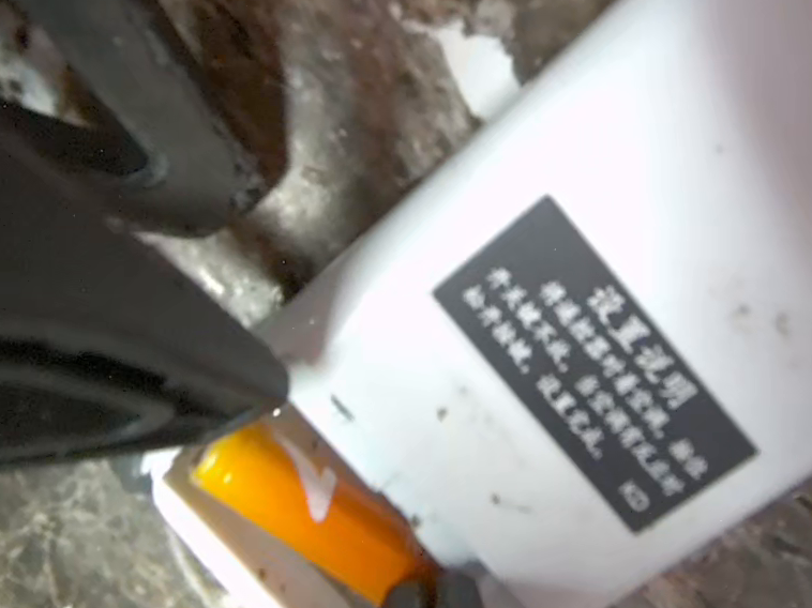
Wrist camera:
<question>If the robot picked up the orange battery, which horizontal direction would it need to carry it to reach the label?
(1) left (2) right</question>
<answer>(2)</answer>
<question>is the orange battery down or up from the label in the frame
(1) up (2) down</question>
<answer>(2)</answer>
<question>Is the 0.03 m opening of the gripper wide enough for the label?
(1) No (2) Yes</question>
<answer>(2)</answer>
